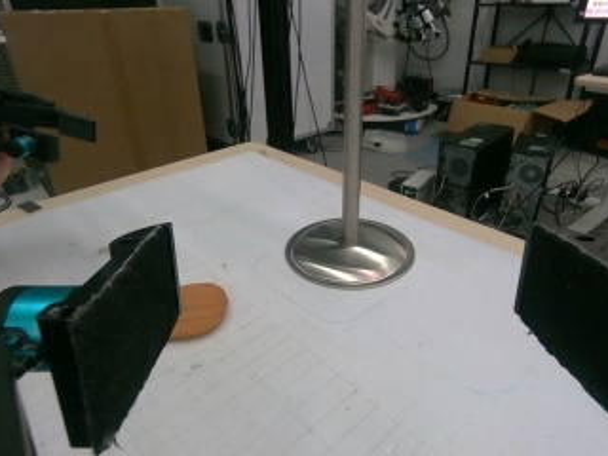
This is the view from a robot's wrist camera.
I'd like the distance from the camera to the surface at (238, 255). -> around 1.6 ft
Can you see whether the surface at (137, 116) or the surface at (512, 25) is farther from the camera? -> the surface at (512, 25)
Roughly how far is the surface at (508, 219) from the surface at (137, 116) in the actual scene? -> around 5.8 ft
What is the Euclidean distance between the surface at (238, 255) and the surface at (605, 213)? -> around 5.9 ft
